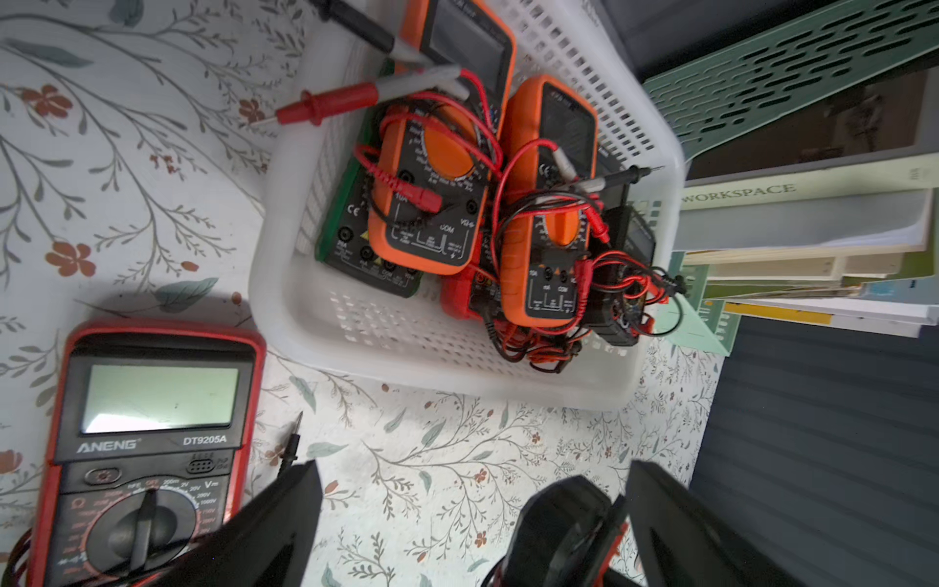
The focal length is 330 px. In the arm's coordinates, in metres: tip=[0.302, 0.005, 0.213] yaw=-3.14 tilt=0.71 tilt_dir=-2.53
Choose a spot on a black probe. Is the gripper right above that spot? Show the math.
Black probe: at (288, 451)
Where the gripper would land: (364, 382)
Gap right in the image ≈ -0.028 m
Gap up in the image ≈ -0.070 m
Image right, in the arm's axes = (cos(yaw), sin(yaw)) = (cos(-3.14), sin(-3.14)) = (-1.000, -0.002)
Image up, in the arm's axes = (-sin(yaw), cos(yaw)) = (0.002, -1.000)
Move = gap right * image right + gap up * image up = -0.028 * (-1.000, -0.002) + (-0.070) * (0.002, -1.000) = (0.028, 0.070) m
New position = tip + move = (0.302, 0.005) + (0.028, 0.070) = (0.330, 0.075) m
Length of the move = sqrt(0.028^2 + 0.070^2) = 0.075 m
Lined up (within 0.02 m)? 0.075 >= 0.02, so no
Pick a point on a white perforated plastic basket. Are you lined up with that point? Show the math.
White perforated plastic basket: at (337, 325)
Where the gripper would land: (364, 382)
Gap right in the image ≈ -0.007 m
Gap up in the image ≈ 0.025 m
Image right, in the arm's axes = (cos(yaw), sin(yaw)) = (cos(-3.14), sin(-3.14)) = (-1.000, -0.002)
Image up, in the arm's axes = (-sin(yaw), cos(yaw)) = (0.002, -1.000)
Move = gap right * image right + gap up * image up = -0.007 * (-1.000, -0.002) + 0.025 * (0.002, -1.000) = (0.007, -0.025) m
New position = tip + move = (0.302, 0.005) + (0.007, -0.025) = (0.309, -0.020) m
Length of the move = sqrt(0.007^2 + (-0.025)^2) = 0.026 m
Lined up (within 0.02 m)? 0.026 >= 0.02, so no
